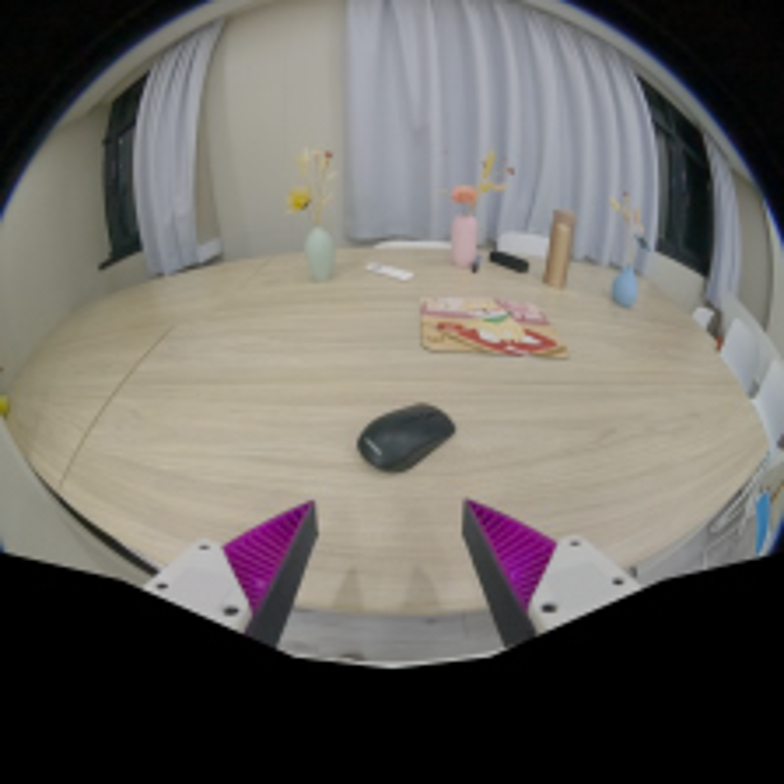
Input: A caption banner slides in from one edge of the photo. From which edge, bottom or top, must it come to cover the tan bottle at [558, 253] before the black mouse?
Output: top
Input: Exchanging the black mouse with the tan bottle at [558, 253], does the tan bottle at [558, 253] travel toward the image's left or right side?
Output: left
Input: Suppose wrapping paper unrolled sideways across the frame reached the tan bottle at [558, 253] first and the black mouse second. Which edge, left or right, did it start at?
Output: right
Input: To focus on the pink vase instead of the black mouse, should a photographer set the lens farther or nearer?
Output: farther
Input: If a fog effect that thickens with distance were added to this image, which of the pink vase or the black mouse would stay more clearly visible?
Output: the black mouse
